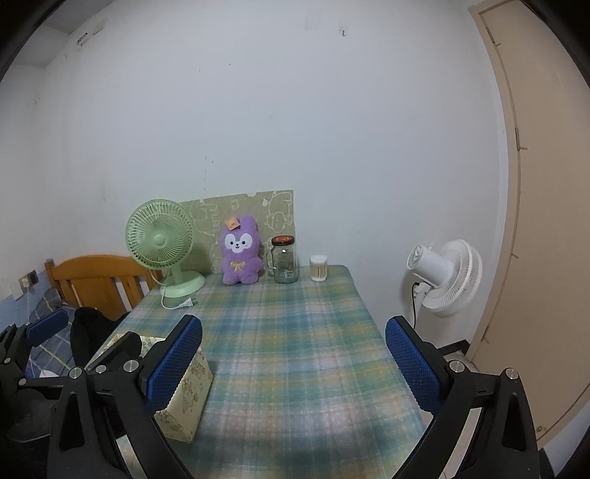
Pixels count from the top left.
Q1. Which side of the frame, left or right, would you cut away to lose the purple plush rabbit while keeping the white fan?
A1. Left

Q2. A crop window starts centred on the image; to bring it closer to the pale yellow fabric box near (188, 402), should it slide right or left?
A2. Left

Q3. To tow the white fan further from the centre of the photo, which side of it should the rope be tied to, right or left?
A3. Right

Q4. Would pulling the pale yellow fabric box near (188, 402) to the left bring it closer to the centre of the photo?
A4. No

